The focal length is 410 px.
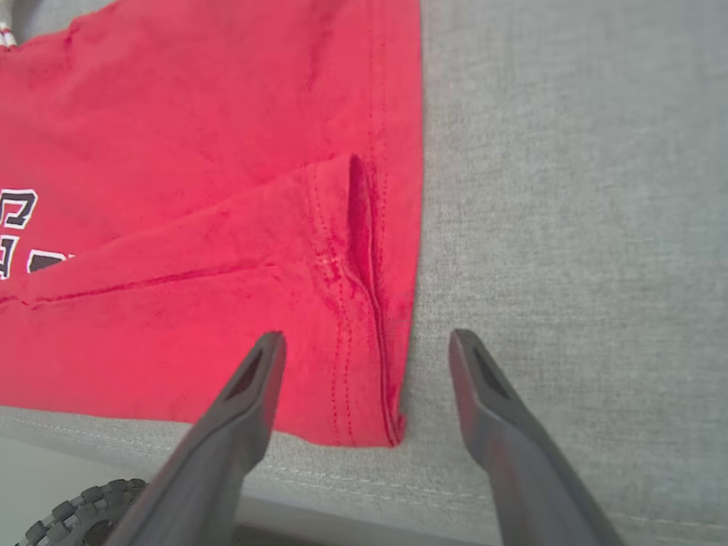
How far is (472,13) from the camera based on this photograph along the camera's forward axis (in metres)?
0.154

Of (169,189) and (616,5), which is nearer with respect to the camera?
(616,5)

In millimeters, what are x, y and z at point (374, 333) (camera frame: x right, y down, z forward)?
(3, 21, 142)

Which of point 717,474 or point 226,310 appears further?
point 226,310

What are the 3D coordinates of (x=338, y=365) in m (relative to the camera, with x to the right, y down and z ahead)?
(-0.009, 0.033, 0.145)

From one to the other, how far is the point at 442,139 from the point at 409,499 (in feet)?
0.421

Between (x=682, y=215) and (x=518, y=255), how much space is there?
4.6cm

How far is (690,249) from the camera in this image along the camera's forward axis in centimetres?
11.7

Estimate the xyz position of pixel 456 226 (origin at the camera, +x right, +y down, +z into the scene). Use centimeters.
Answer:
(3.2, -1.6, 14.4)

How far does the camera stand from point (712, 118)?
0.390 ft

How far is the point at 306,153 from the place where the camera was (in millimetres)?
173

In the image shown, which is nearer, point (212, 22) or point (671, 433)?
point (671, 433)

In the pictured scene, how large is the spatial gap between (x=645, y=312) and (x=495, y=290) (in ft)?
0.141

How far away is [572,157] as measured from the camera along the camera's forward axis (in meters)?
0.133

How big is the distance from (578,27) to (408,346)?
12.0 centimetres

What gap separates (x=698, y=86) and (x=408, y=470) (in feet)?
0.491

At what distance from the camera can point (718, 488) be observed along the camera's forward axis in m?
0.106

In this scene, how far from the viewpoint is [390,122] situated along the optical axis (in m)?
0.160

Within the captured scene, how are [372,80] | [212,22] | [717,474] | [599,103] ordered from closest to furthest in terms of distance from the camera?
[717,474] < [599,103] < [372,80] < [212,22]

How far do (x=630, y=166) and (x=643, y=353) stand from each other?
56mm

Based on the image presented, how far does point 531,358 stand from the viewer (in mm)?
129

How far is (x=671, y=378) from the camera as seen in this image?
0.114 meters

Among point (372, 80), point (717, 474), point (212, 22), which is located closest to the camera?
point (717, 474)
